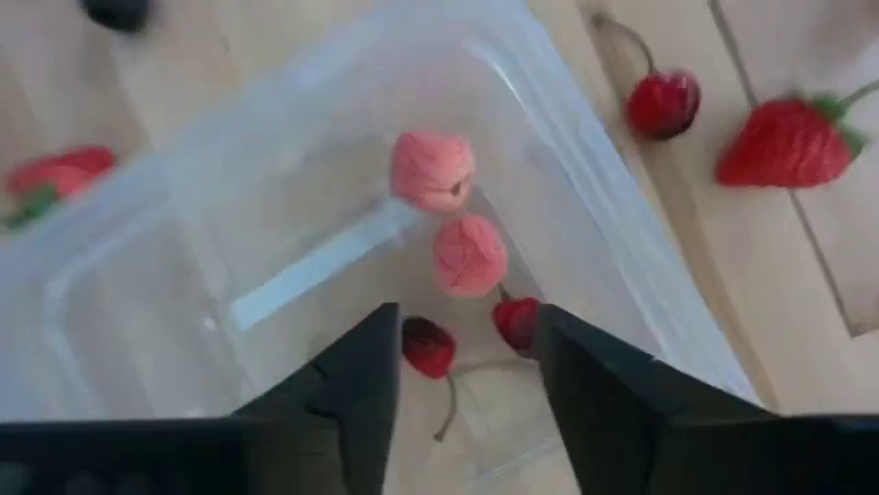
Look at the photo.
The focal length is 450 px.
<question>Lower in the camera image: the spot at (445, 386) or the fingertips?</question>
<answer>the spot at (445, 386)</answer>
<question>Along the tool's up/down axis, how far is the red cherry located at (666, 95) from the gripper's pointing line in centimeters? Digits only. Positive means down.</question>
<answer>-5.1</answer>
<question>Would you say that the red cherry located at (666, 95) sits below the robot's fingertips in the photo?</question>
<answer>no</answer>
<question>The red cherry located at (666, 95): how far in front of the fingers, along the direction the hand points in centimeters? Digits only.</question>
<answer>6.8</answer>
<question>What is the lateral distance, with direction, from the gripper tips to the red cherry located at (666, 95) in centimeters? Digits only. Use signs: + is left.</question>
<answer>-6.9</answer>
